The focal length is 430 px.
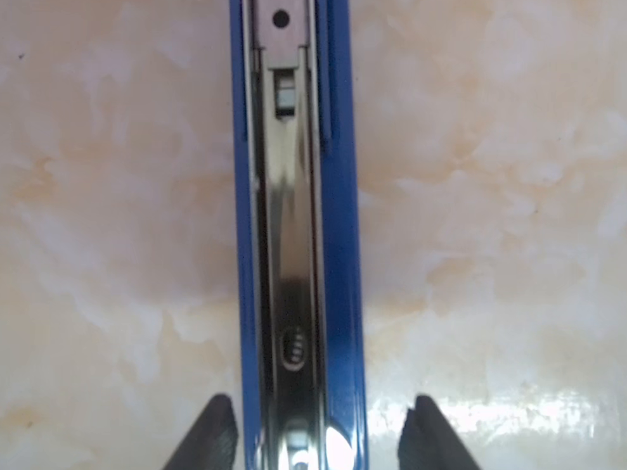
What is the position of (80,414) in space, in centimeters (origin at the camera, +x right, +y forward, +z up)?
(-7.5, 14.6, -5.3)

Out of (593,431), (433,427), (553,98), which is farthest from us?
(593,431)

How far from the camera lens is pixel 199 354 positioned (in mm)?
139

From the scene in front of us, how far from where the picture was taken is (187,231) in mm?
130

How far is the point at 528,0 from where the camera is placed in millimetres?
110

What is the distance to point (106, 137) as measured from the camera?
0.12m

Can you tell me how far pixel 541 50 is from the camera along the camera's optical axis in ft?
0.37

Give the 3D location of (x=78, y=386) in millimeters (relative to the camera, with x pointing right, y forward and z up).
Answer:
(-75, 144, -44)

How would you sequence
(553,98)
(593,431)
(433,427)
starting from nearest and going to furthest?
(433,427), (553,98), (593,431)

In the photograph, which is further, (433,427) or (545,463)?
(545,463)

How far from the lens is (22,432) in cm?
14.9

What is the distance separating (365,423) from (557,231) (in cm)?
7.7

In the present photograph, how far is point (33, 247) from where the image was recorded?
0.13 metres

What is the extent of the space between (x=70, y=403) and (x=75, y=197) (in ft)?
0.21

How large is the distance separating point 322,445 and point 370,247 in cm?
5.0

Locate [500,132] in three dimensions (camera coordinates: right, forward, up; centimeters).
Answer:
(5.3, 11.8, 2.8)

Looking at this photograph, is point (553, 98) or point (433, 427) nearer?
point (433, 427)

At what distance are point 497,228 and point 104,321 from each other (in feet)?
0.40

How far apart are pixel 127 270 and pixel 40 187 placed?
0.04m

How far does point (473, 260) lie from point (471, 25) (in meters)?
0.06

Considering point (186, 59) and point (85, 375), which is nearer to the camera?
point (186, 59)

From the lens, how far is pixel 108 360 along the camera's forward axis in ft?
0.46

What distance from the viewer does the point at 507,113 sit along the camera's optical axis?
11.7cm
